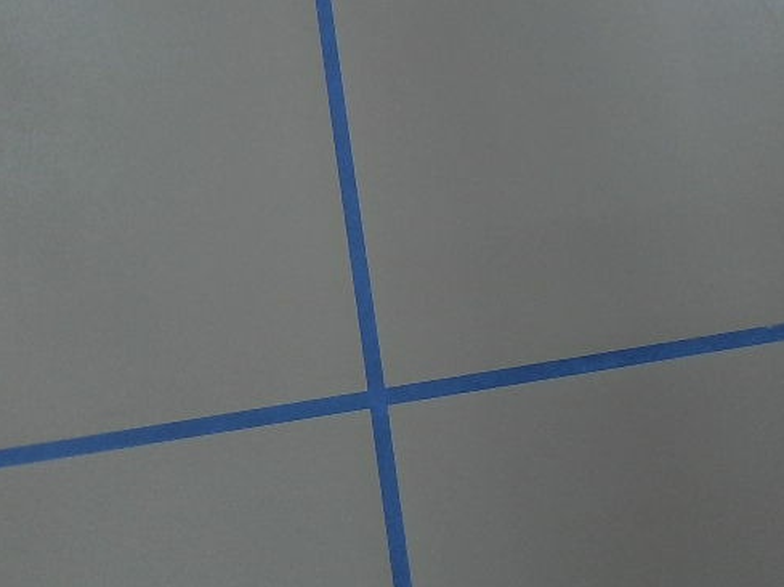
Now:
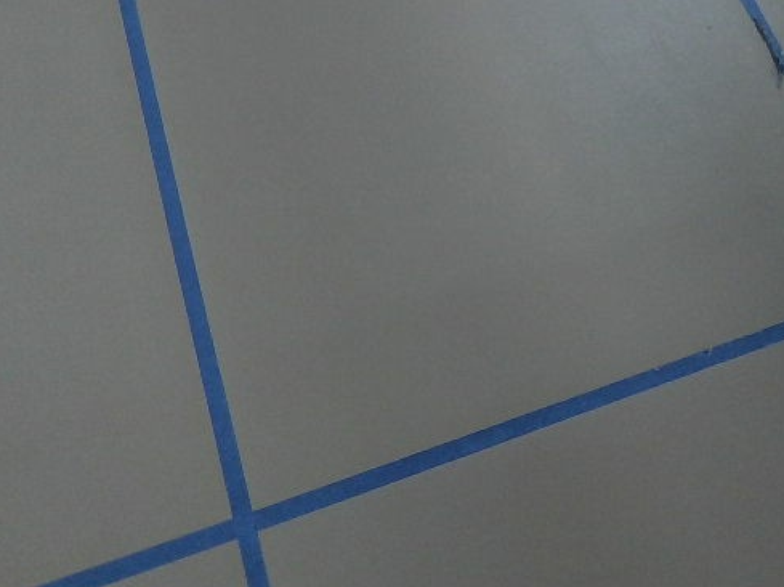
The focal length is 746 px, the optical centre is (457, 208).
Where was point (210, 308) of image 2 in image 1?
[364, 205]
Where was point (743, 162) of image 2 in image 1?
out of view
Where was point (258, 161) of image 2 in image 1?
[420, 71]
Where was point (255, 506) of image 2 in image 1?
[388, 384]
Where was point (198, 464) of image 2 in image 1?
[341, 340]
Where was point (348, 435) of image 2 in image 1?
[474, 338]
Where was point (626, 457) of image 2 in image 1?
[724, 402]
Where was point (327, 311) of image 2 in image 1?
[468, 224]
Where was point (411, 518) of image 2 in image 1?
[520, 419]
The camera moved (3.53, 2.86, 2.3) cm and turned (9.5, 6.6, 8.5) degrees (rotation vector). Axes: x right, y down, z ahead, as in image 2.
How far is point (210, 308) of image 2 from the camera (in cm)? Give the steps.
Match in image 1: (364, 205)
Lens distortion: small
Without the rotation = (364, 205) rotated by (-9.5, -6.6, -8.5) degrees = (283, 352)
Parallax in x = 283 - 210 = 73 px
Pixels from centre = 283 - 457 = -174 px
Depth = (focal length * move right - pixels from centre * move ahead) / parallax = (746 * 3.53 - (-174) * 2.3) / 73 = (2633.38 - (-400.2)) / 73 = 3033.58 / 73 = 41.6 cm
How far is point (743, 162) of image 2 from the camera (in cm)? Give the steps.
Match in image 1: out of view, so can't triangulate
Depth ~ 47.6 cm
